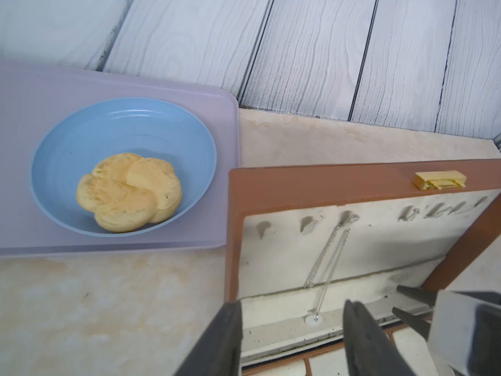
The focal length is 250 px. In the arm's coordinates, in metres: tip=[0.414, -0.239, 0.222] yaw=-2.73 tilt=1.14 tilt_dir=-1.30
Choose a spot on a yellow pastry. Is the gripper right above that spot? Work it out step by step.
Yellow pastry: pixel (130, 197)
Going straight down, the gripper lands at: (226, 345)
Gap right in the image ~ -0.121 m
Gap up in the image ~ 0.117 m
Image right, in the arm's axes = (cos(yaw), sin(yaw)) = (cos(-2.73), sin(-2.73)) = (-0.916, -0.400)
Image up, in the arm's axes = (-sin(yaw), cos(yaw)) = (0.400, -0.916)
Move = gap right * image right + gap up * image up = -0.121 * (-0.916, -0.400) + 0.117 * (0.400, -0.916) = (0.158, -0.059) m
Target = tip + move = (0.414, -0.239) + (0.158, -0.059) = (0.572, -0.298) m
Distance to move = sqrt(0.158**2 + (-0.059)**2) = 0.169 m
Lined up (within 0.02 m)? 0.169 >= 0.02, so no
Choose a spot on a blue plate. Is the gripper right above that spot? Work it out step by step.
Blue plate: pixel (122, 132)
Going straight down, the gripper lands at: (226, 345)
Gap right in the image ~ -0.169 m
Gap up in the image ~ 0.217 m
Image right, in the arm's axes = (cos(yaw), sin(yaw)) = (cos(-2.73), sin(-2.73)) = (-0.916, -0.400)
Image up, in the arm's axes = (-sin(yaw), cos(yaw)) = (0.400, -0.916)
Move = gap right * image right + gap up * image up = -0.169 * (-0.916, -0.400) + 0.217 * (0.400, -0.916) = (0.242, -0.131) m
Target = tip + move = (0.414, -0.239) + (0.242, -0.131) = (0.656, -0.370) m
Distance to move = sqrt(0.242**2 + (-0.131)**2) = 0.275 m
Lined up (within 0.02 m)? 0.275 >= 0.02, so no
